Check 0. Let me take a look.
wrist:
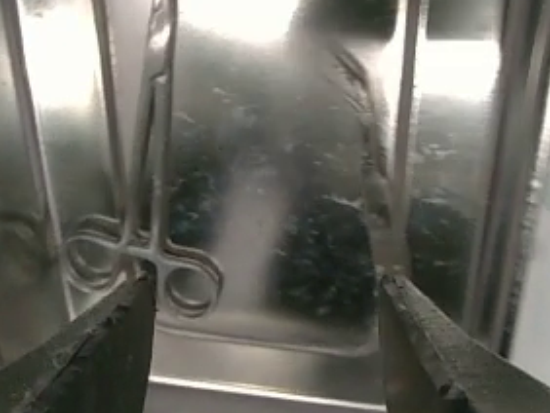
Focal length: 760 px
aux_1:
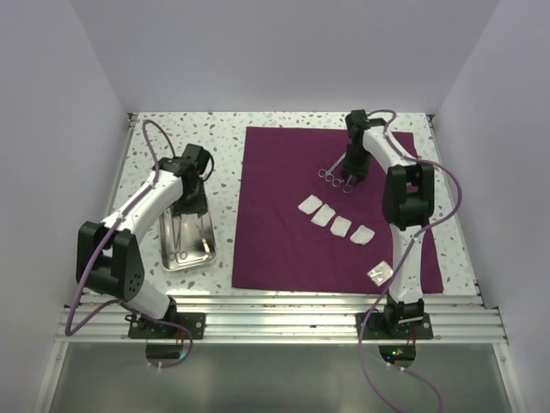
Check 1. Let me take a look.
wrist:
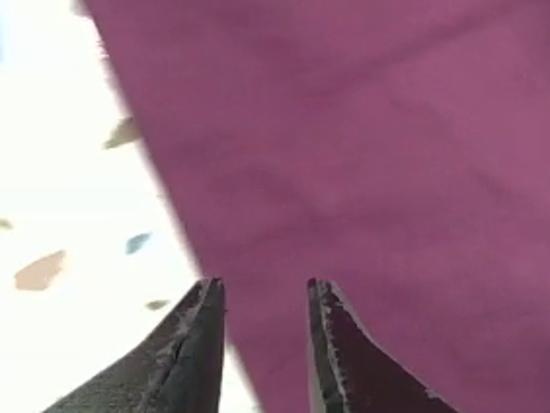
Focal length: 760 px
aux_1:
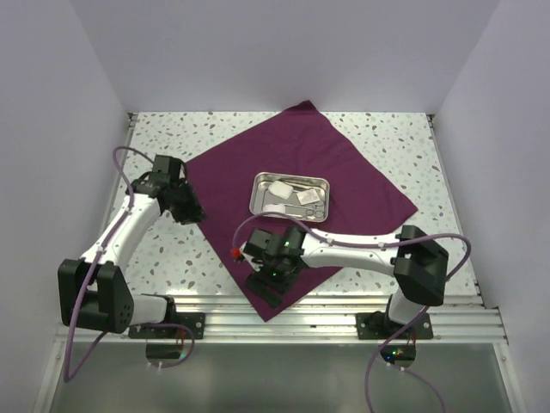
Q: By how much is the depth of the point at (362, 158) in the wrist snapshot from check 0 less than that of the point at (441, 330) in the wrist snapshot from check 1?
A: 95 mm
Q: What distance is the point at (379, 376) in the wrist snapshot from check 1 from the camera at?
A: ~97 mm
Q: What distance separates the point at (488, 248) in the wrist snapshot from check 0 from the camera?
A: ~236 mm
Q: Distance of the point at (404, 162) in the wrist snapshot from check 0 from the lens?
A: ~228 mm
